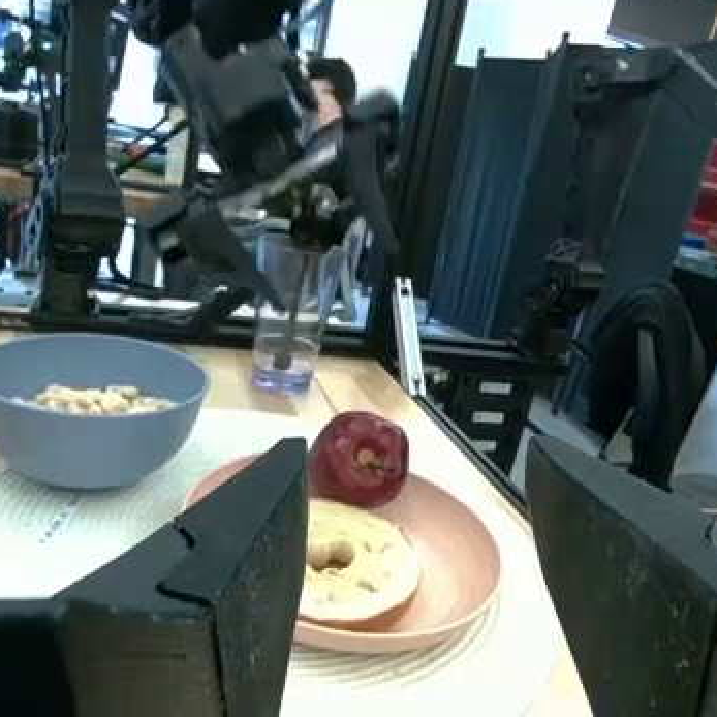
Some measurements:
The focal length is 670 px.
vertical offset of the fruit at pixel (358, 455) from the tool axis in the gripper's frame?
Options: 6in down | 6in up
6in down
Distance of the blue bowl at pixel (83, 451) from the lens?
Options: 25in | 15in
15in
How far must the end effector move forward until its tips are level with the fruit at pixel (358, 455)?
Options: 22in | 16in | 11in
11in
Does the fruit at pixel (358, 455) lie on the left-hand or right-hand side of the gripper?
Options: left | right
left
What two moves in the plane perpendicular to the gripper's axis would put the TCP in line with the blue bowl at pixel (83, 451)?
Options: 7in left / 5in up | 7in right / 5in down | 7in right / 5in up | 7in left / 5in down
7in left / 5in down
